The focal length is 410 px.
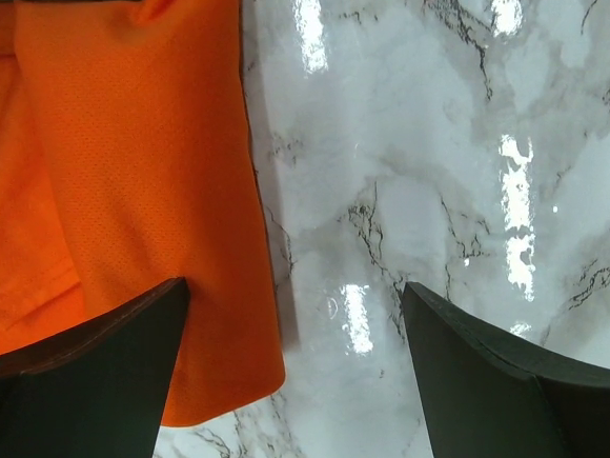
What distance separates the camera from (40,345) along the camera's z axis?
89 millimetres

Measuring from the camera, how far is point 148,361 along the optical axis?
114 mm

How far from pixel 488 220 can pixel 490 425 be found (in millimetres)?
103

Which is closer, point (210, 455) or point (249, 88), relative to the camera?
point (249, 88)

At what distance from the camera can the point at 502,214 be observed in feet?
0.53

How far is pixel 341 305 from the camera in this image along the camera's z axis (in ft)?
0.61

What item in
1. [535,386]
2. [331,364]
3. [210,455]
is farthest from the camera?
[210,455]

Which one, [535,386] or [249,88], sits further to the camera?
[249,88]

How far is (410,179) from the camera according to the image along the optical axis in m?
0.17

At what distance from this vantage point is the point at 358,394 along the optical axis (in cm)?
19.7

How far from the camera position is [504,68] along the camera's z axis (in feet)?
0.49

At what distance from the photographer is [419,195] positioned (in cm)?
16.8

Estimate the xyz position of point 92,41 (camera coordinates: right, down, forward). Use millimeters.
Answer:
(-74, -65, 144)

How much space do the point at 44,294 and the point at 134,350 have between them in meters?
0.13

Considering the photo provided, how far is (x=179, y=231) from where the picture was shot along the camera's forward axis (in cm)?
15.2

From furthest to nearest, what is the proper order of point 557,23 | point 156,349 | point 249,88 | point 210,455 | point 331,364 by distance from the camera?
point 210,455, point 331,364, point 249,88, point 557,23, point 156,349

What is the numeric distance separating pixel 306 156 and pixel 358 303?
0.227ft

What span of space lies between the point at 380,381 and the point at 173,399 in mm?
94

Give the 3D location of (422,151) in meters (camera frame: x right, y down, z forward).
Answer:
(0.047, -0.031, 0.163)

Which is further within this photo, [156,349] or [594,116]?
[594,116]

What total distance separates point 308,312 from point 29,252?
138 mm

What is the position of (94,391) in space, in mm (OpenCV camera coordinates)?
(-45, 35, 87)

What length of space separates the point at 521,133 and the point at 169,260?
14.0cm
